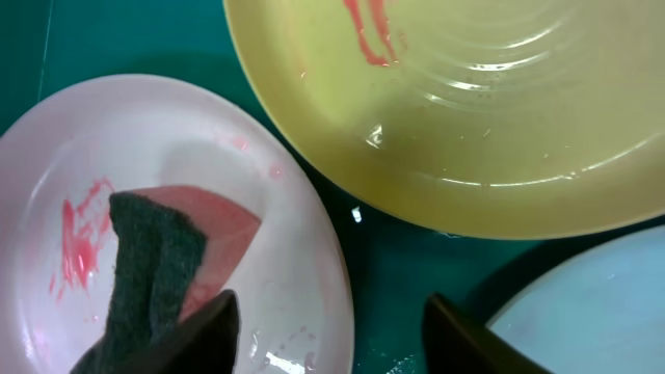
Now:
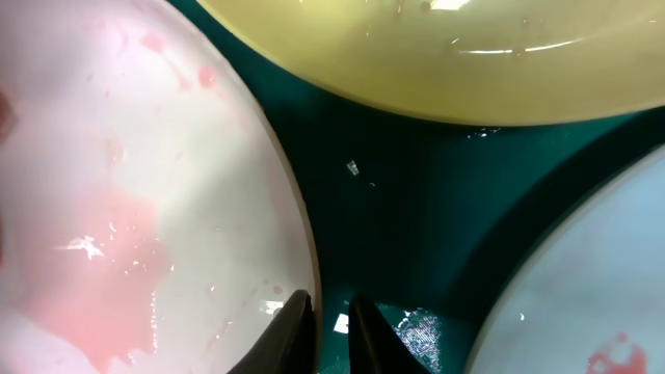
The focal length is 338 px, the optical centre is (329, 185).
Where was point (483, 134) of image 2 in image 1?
[449, 237]
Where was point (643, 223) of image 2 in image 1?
[555, 314]
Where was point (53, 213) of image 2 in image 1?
hidden
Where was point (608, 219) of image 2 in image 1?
[531, 308]
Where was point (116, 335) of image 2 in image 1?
hidden
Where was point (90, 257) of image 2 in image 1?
hidden
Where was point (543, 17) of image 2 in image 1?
[491, 168]
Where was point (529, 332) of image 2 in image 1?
out of view
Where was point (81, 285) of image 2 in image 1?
hidden
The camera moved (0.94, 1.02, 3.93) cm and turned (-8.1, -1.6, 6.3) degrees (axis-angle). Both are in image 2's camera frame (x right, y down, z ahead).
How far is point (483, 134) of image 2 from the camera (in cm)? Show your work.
In image 1: (449, 237)
Lens distortion: small
Corrected for the turn = (449, 237) rotated by (8.1, 1.6, -6.3) degrees = (461, 175)
Disparity in y = 175 - 134 = 41 px
Pixels from centre = 175 - 185 = -10 px
Depth = (focal length · move down - pixels from centre · move ahead) / disparity = (338 · 1.02 - (-10) · 3.93) / 41 = (344.76 - (-39.3)) / 41 = 384.06 / 41 = 9.4 cm
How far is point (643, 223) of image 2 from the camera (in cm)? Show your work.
In image 1: (555, 314)
Lens distortion: small
Corrected for the turn = (555, 314) rotated by (8.1, 1.6, -6.3) degrees = (570, 239)
Disparity in x = 570 - 643 = -73 px
Pixels from centre = 570 - 329 = 241 px
Depth = (focal length · move right - pixels from centre · move ahead) / disparity = (338 · 0.94 - 241 · 3.93) / (-73) = (317.72 - 947.13) / (-73) = -629.41 / (-73) = 8.6 cm
